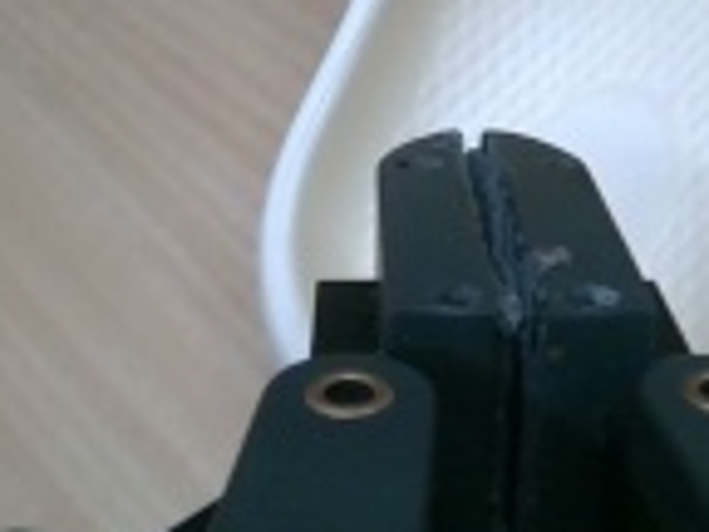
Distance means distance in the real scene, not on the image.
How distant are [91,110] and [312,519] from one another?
7.19 inches

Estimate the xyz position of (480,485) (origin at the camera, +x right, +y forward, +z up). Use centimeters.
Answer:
(0.9, 8.0, -1.6)

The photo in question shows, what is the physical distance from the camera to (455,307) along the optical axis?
0.259 ft

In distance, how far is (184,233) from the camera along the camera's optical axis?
20.9 centimetres

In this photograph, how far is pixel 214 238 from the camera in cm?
20.7

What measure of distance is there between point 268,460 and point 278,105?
0.158m

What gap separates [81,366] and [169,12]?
0.273 ft

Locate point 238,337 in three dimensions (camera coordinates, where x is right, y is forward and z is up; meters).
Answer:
(-0.021, 0.196, -0.013)

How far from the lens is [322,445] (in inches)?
2.65

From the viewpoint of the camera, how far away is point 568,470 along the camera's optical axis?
7.8 centimetres

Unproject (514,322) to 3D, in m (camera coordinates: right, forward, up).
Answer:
(0.012, 0.079, -0.004)

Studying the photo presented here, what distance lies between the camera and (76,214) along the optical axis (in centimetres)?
21.8

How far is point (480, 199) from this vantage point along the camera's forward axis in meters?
0.094

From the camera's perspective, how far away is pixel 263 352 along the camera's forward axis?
7.62 inches

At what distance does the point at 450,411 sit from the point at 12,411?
0.142m

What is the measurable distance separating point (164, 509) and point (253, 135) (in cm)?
7.5

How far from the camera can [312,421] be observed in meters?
0.070
